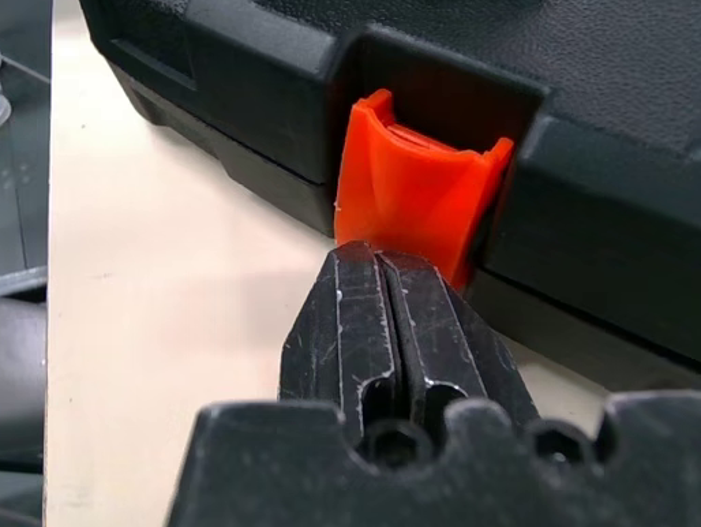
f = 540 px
Need depth of the orange latch at x=419, y=189 from the camera. Answer: 9.4cm
Find the real distance, not the image one, between the orange latch at x=419, y=189 and the surface at x=647, y=18. Answer: 5.0cm
Depth of the surface at x=653, y=52 from the viewer? Answer: 8.9cm
Estimate how far from the lens the surface at x=577, y=161 is. Answer: 8.0cm
How far away from the viewer does the surface at x=647, y=18 sit? Answer: 9.4cm
how far between the surface at x=269, y=146 and the surface at x=512, y=81 Answer: 5.7cm
closer one? the surface at x=512, y=81 / the surface at x=269, y=146 Answer: the surface at x=512, y=81
